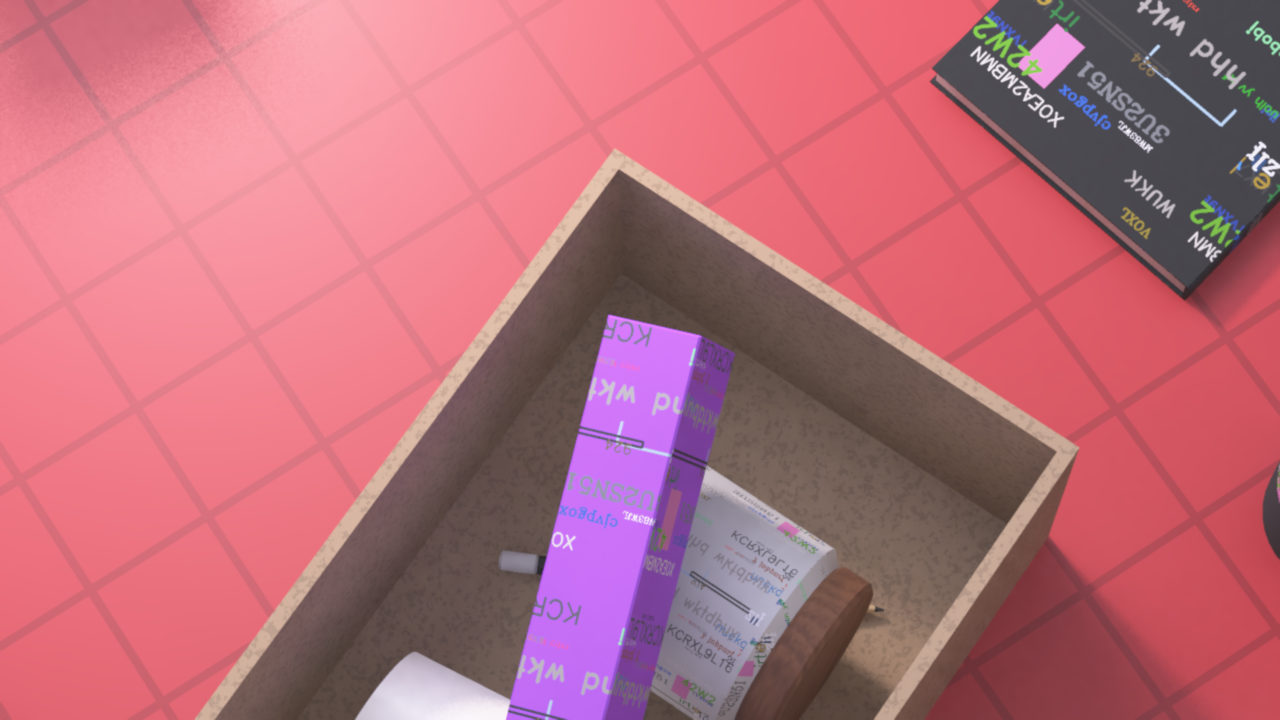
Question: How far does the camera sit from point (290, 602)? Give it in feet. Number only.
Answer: 5

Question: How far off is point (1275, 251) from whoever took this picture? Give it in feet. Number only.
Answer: 5

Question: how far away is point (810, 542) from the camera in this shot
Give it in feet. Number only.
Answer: 5

